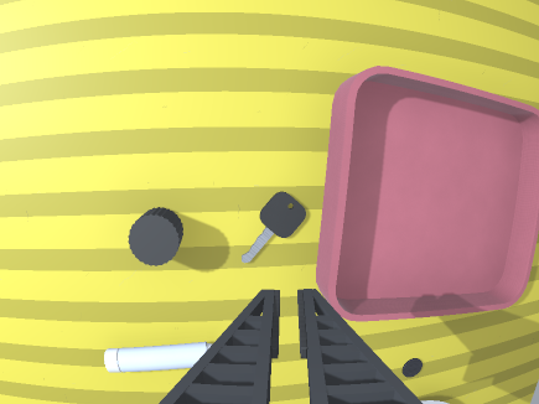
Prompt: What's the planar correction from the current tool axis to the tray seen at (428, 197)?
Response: 0.108 metres right, then 0.004 metres up

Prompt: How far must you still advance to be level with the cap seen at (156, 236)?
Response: 0.072 metres

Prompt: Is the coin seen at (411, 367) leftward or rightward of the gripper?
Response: Right

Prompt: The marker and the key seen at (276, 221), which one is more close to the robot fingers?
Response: The key

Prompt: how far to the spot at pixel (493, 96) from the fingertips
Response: 0.215 metres

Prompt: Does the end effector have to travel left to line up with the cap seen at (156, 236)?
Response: Yes

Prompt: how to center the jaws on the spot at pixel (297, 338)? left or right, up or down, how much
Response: 0.007 metres right, then 0.100 metres down

